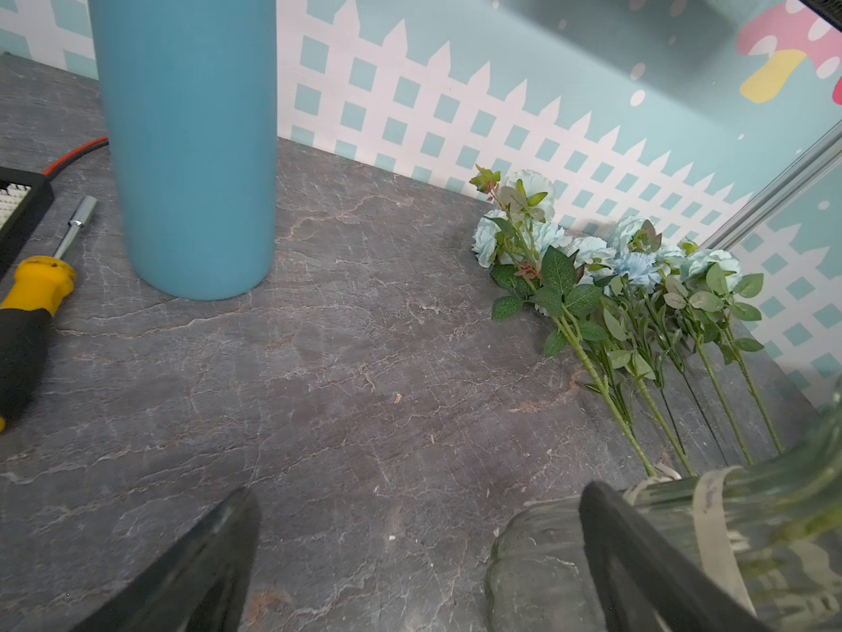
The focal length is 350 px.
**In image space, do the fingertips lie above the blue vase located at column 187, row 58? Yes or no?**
No

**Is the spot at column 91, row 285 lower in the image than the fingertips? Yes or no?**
No

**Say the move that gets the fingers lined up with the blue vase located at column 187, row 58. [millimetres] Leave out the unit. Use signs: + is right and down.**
[-105, -110]

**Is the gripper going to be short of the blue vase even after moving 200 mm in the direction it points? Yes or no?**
No

